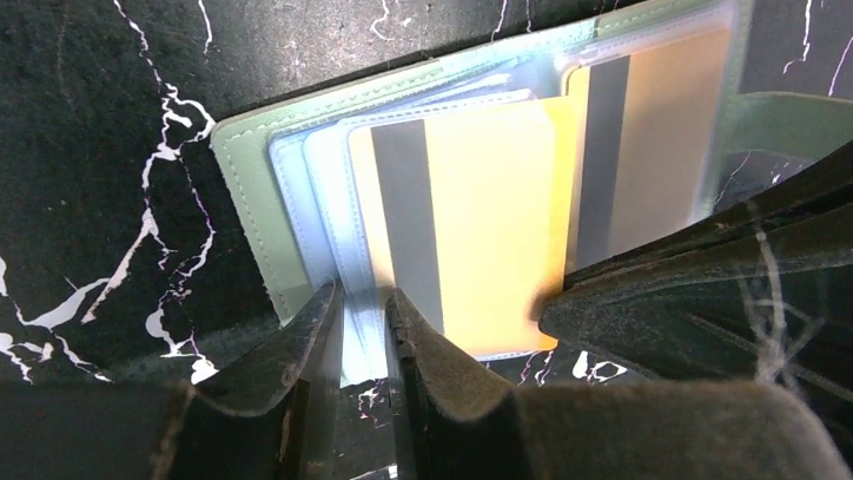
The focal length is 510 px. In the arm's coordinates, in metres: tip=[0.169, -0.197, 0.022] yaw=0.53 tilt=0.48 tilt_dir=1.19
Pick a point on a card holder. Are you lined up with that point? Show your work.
Card holder: at (244, 178)
Going straight down, the gripper lands at: (361, 292)
Error right in the picture ≈ -0.027 m
Error up in the picture ≈ 0.040 m
Picture right, in the arm's axes = (cos(yaw), sin(yaw)) = (cos(0.53), sin(0.53)) = (0.863, 0.506)
Picture up, in the arm's axes = (-sin(yaw), cos(yaw)) = (-0.506, 0.863)
Move = error right × picture right + error up × picture up = -0.027 × (0.863, 0.506) + 0.040 × (-0.506, 0.863) = (-0.044, 0.021) m
New position = tip + move = (0.169, -0.197) + (-0.044, 0.021) = (0.125, -0.176) m
Length of the move = √((-0.044)² + 0.021²) = 0.049 m
Lined up (within 0.02 m)? 0.049 ≥ 0.02, so no
